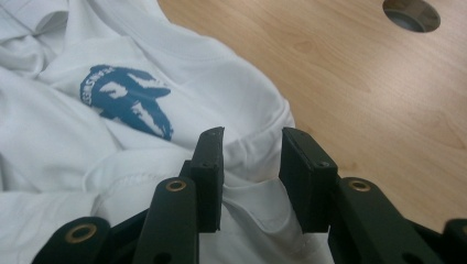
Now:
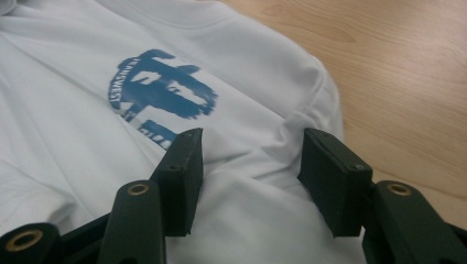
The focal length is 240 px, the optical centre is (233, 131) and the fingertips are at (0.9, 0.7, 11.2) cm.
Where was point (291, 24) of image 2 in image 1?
[318, 64]
